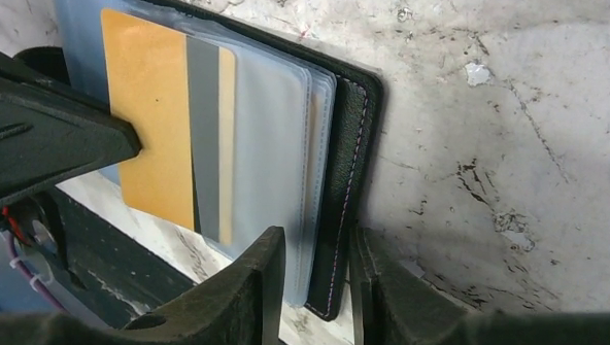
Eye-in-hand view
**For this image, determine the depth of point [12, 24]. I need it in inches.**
Somewhere near 9.7 inches.

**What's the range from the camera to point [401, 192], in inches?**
Estimated at 5.2 inches.

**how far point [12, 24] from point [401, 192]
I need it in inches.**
approx 9.1 inches

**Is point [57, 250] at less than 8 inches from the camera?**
No

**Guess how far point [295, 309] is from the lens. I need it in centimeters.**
Around 19.7 centimeters.

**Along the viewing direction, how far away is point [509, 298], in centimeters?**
Estimated at 12.4 centimeters.

